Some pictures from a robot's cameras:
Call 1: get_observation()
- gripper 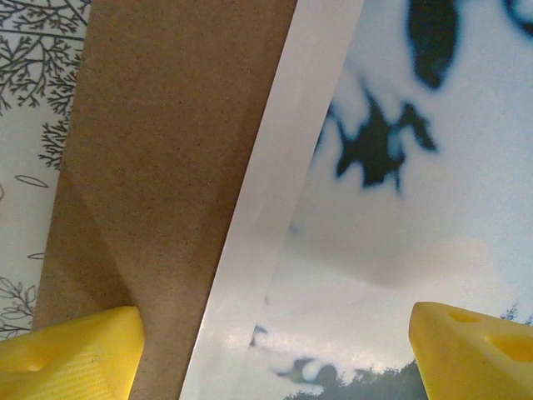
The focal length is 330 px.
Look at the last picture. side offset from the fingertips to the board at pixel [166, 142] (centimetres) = left 3
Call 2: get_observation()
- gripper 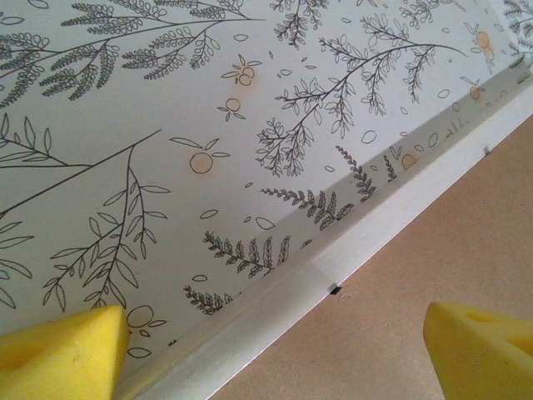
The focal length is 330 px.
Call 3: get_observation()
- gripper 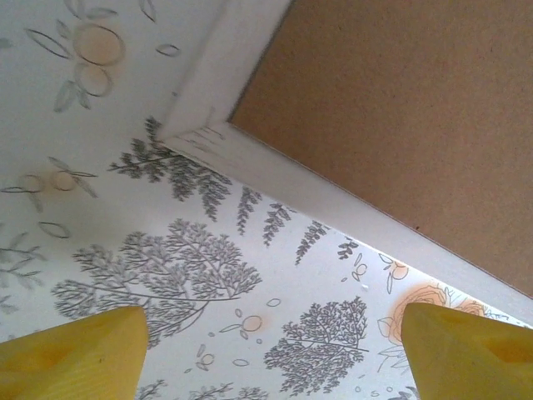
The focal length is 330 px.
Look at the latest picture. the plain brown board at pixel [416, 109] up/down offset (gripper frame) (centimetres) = up 5
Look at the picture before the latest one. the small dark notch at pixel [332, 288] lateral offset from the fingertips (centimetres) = right 2
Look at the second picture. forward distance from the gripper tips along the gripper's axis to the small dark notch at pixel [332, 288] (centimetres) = 3
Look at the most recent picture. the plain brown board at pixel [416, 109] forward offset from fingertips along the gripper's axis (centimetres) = 7
